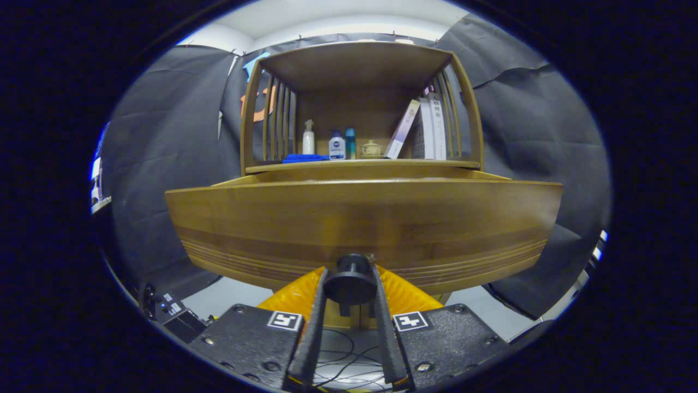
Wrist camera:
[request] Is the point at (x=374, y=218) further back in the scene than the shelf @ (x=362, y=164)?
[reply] No
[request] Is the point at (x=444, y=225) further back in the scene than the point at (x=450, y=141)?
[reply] No
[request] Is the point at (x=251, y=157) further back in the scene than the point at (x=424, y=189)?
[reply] Yes
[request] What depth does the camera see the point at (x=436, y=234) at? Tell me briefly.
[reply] 0.149 m.
